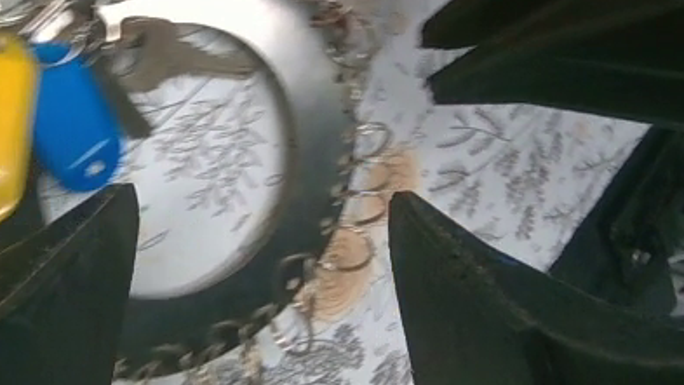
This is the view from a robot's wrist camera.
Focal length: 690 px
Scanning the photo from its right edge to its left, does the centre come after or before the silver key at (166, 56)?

Before.

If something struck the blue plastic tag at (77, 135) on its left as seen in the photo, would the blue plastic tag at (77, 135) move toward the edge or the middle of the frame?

The middle.

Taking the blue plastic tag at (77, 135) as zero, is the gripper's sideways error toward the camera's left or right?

Right.

